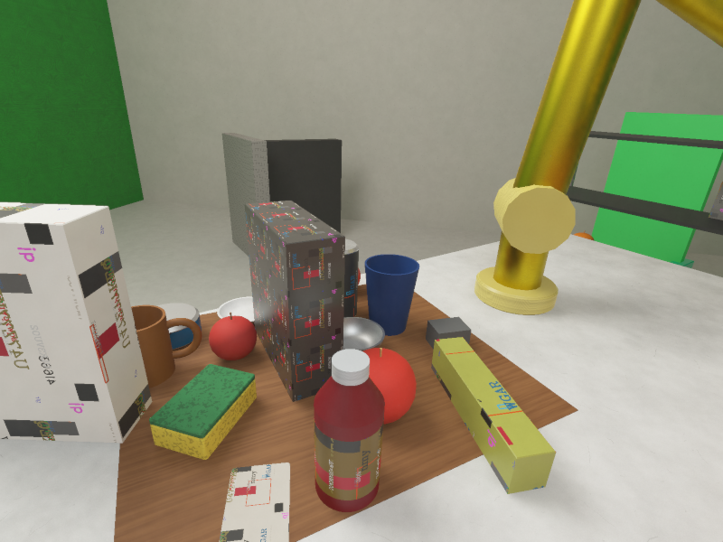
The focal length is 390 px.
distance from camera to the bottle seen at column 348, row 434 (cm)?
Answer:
30.0 centimetres or so.
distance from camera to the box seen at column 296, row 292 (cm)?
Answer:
40.4 centimetres or so.
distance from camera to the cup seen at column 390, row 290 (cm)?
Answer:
55.2 centimetres or so.
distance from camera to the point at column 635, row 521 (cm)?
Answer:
33.7 centimetres or so.
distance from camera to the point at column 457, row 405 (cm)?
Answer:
44.8 centimetres or so.
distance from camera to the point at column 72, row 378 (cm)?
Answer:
36.2 centimetres or so.
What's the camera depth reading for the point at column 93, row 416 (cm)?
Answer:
The camera is 38.0 centimetres from the point at column 93, row 416.
